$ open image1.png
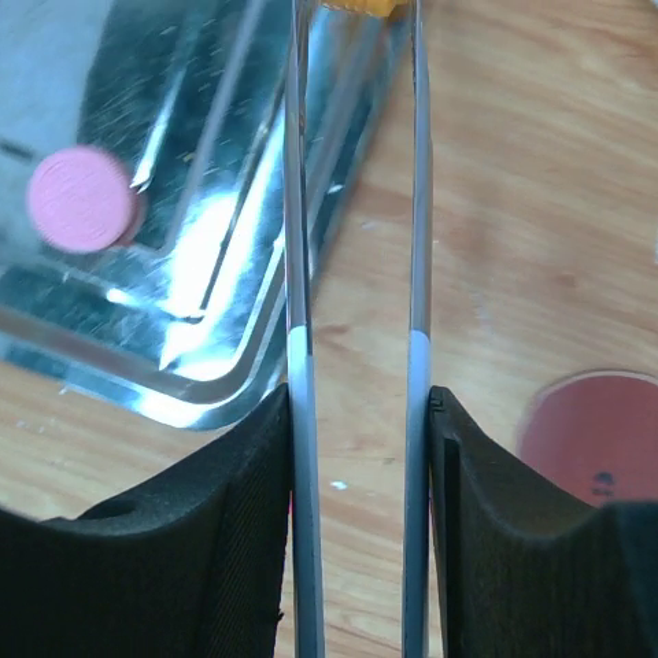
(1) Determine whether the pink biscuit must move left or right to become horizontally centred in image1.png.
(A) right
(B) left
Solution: A
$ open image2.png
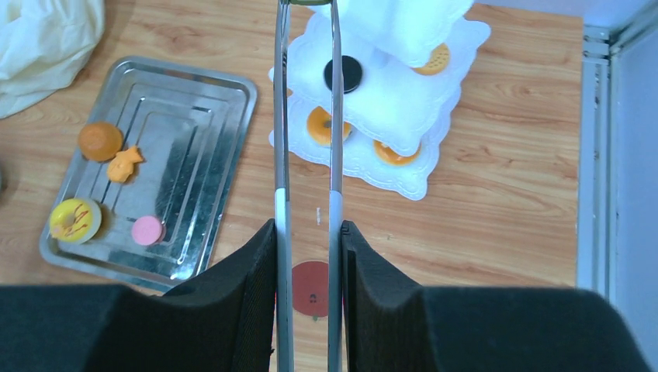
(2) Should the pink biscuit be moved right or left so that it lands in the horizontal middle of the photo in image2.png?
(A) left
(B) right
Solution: B
